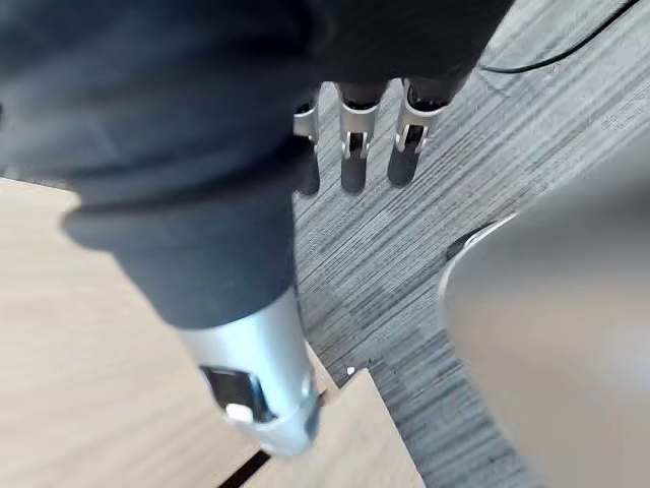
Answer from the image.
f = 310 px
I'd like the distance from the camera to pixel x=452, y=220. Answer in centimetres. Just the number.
56
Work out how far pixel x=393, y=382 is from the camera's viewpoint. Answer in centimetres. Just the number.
60
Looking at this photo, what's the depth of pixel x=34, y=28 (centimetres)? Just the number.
3
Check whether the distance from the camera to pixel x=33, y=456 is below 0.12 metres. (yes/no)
No
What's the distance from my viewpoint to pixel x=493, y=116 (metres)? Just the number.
0.54
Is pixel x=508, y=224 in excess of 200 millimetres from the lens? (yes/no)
No
